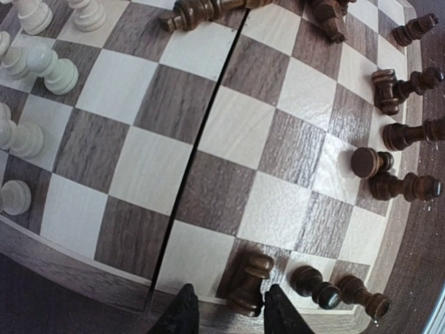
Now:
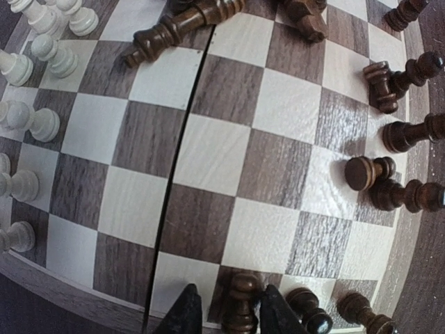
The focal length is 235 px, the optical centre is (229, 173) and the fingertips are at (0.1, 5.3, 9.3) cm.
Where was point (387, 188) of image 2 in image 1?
[386, 179]
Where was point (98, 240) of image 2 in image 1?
[107, 204]
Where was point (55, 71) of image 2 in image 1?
[81, 23]
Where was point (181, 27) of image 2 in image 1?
[223, 4]
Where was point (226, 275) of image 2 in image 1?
[240, 248]
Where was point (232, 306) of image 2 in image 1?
[242, 282]
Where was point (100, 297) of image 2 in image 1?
[101, 269]
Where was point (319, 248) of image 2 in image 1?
[324, 228]
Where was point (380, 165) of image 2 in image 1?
[382, 158]
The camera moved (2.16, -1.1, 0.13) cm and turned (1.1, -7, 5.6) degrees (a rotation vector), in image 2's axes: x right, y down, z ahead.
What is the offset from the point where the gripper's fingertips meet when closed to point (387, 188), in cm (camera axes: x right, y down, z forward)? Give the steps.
In image 1: (386, 179)
Lens distortion: too large to triangulate
Depth by eye ≈ 9.5 cm
Right of the camera ≈ 7.6 cm
Down from the camera ≈ 0.7 cm
Offset = (right, down, depth) - fingertips = (7.6, 0.7, 9.5) - (0.1, 5.3, 9.3) = (7.5, -4.6, 0.2) cm
Between the fingers? no
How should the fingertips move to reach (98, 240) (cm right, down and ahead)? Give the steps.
In image 1: (107, 204)
Lens distortion: too large to triangulate
Depth by eye ≈ 9.3 cm
Right of the camera ≈ -6.0 cm
Down from the camera ≈ 3.0 cm
Offset = (right, down, depth) - fingertips = (-6.0, 3.0, 9.3) - (0.1, 5.3, 9.3) = (-6.1, -2.3, 0.0) cm
Between the fingers? no
